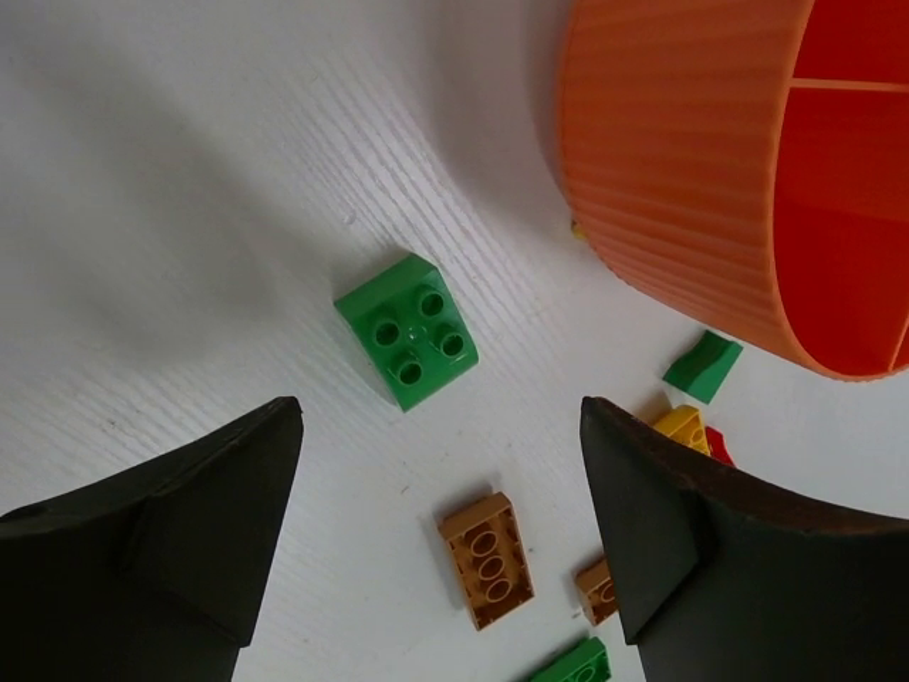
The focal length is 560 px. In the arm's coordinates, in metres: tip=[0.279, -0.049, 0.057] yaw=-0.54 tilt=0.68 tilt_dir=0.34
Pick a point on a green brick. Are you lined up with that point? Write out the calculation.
Green brick: pixel (402, 313)
Where the gripper would land if it went straight down: (399, 372)
Error right in the picture ≈ 0.003 m
Error up in the picture ≈ 0.018 m
Picture right, in the arm's axes = (cos(yaw), sin(yaw)) = (cos(-0.54), sin(-0.54)) = (0.858, -0.514)
Picture up, in the arm's axes = (-sin(yaw), cos(yaw)) = (0.514, 0.858)
Move = error right × picture right + error up × picture up = 0.003 × (0.858, -0.514) + 0.018 × (0.514, 0.858) = (0.012, 0.014) m
New position = tip + move = (0.279, -0.049) + (0.012, 0.014) = (0.291, -0.035) m
Length of the move = √(0.012² + 0.014²) = 0.018 m
Lined up (within 0.02 m)? 0.018 < 0.02, so yes
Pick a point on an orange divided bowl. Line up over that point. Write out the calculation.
Orange divided bowl: pixel (733, 131)
Where the gripper would land if it went straight down: (399, 372)
Error right in the picture ≈ 0.048 m
Error up in the picture ≈ 0.070 m
Picture right, in the arm's axes = (cos(yaw), sin(yaw)) = (cos(-0.54), sin(-0.54)) = (0.858, -0.514)
Picture up, in the arm's axes = (-sin(yaw), cos(yaw)) = (0.514, 0.858)
Move = error right × picture right + error up × picture up = 0.048 × (0.858, -0.514) + 0.070 × (0.514, 0.858) = (0.077, 0.035) m
New position = tip + move = (0.279, -0.049) + (0.077, 0.035) = (0.356, -0.014) m
Length of the move = √(0.077² + 0.035²) = 0.085 m
Lined up before moving (within 0.02 m)? 0.085 ≥ 0.02, so no
